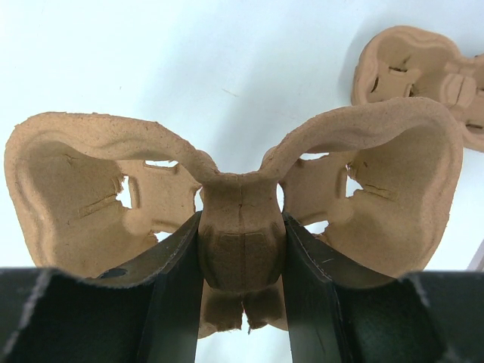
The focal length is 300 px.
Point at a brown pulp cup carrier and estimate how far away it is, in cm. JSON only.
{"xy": [398, 147], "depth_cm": 14.0}
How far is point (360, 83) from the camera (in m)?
0.320
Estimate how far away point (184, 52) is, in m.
0.381
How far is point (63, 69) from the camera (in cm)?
38.9
